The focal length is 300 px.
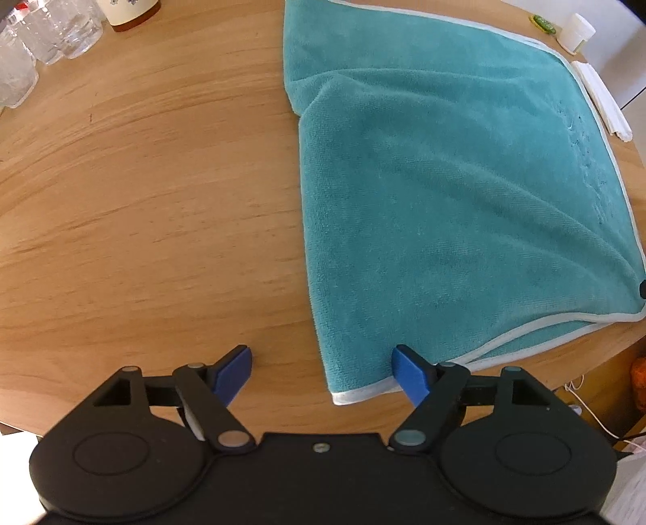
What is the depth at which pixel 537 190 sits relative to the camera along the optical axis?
17.2 centimetres

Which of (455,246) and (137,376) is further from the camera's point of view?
(455,246)

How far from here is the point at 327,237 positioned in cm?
15.1

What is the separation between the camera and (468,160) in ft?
0.54

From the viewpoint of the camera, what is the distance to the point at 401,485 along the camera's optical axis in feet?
0.14

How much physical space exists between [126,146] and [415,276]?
7.46 inches

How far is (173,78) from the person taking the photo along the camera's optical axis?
0.485 feet

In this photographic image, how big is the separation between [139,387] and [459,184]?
0.602 feet

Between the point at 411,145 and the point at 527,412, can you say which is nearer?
the point at 527,412

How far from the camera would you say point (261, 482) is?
0.149 feet

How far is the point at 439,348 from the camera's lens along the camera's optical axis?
16.2 centimetres

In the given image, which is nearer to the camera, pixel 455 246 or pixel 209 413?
pixel 209 413

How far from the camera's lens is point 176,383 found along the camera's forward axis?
81mm

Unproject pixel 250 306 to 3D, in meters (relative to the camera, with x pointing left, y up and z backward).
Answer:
(0.037, -0.019, -0.155)

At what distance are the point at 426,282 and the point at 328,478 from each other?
0.13m

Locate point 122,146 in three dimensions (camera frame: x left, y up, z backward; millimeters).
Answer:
(124, 77, -145)

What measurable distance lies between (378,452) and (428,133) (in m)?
0.17
